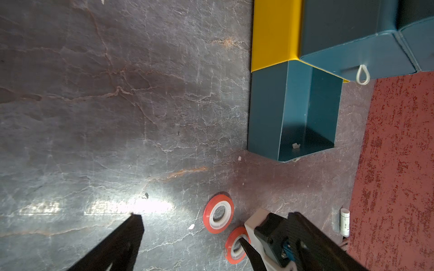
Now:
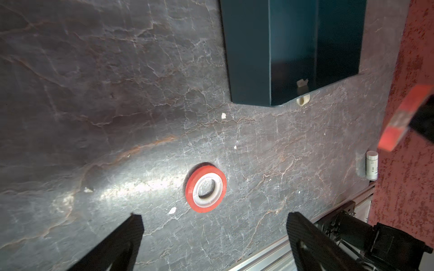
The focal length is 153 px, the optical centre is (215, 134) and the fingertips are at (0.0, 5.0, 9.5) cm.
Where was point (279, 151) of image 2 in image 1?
[273, 193]
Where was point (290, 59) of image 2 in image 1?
[288, 127]
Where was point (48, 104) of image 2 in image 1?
[143, 133]
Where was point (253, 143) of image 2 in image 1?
[256, 183]
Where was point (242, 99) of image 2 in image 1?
[256, 150]
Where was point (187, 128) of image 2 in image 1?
[215, 163]
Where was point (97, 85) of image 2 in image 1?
[171, 125]
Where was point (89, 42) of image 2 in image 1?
[175, 100]
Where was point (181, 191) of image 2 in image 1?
[201, 212]
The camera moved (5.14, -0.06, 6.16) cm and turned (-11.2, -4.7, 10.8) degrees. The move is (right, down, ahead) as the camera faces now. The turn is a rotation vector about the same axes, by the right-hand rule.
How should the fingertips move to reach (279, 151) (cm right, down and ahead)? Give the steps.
Match in image 1: (273, 193)
Lens distortion: small
Corrected for the turn = (273, 193) rotated by (11.2, 4.7, -10.8) degrees = (292, 150)
Disparity in x = 292 − 279 = 13 px
Pixels from centre = 292 − 215 = 77 px
Depth = (focal length × move right − pixels from centre × move ahead) / disparity = (153 × 5.14 − 77 × 6.16) / 13 = (786.42 − 474.32) / 13 = 312.1 / 13 = 24.0 cm
Right of the camera ≈ 10.2 cm
Down from the camera ≈ 2.5 cm
From the fingertips = (right, down, depth) − fingertips = (10.2, 2.5, 24.0) − (0.0, 5.0, 9.5) = (10.2, -2.5, 14.5) cm
Would closing now pinch that exact spot? no
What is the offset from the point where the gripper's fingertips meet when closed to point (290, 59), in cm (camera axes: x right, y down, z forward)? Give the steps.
Match in image 1: (288, 127)
Lens distortion: small, but non-square pixels can throw off triangulation
Estimated depth ≈ 22.2 cm
Right of the camera ≈ 10.9 cm
Down from the camera ≈ -10.2 cm
From the fingertips = (right, down, depth) − fingertips = (10.9, -10.2, 22.2) − (0.0, 5.0, 9.5) = (10.9, -15.2, 12.7) cm
Would closing now pinch that exact spot? no
